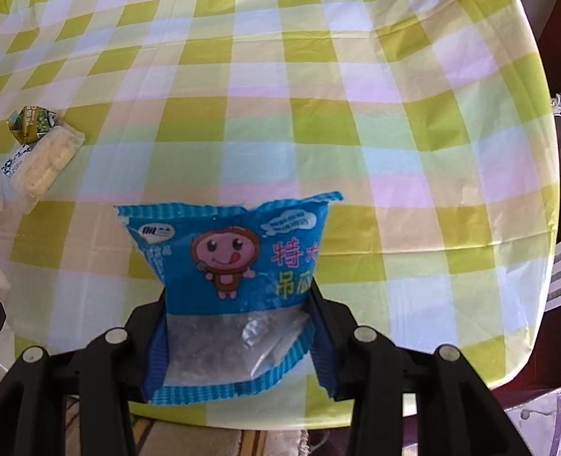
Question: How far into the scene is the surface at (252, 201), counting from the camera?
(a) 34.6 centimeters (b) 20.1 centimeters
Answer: b

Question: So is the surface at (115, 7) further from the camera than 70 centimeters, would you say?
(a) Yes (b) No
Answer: b

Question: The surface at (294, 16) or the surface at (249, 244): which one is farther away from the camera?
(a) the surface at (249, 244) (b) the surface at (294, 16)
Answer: b

